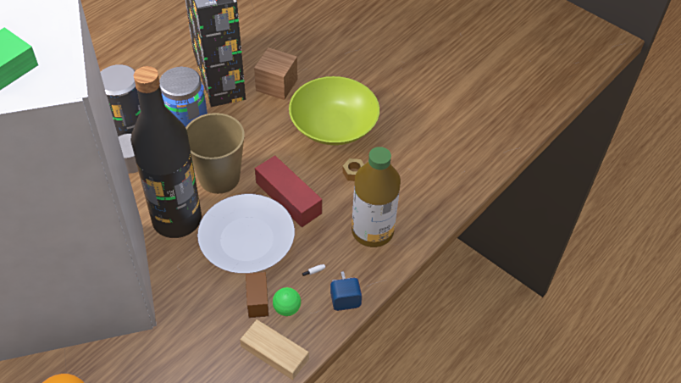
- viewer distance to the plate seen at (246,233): 1.25 meters
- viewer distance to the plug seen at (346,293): 1.15 meters
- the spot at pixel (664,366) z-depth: 2.14 meters
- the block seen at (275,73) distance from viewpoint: 1.39 meters
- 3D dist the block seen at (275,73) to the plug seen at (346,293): 0.43 meters
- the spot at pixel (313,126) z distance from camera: 1.39 meters
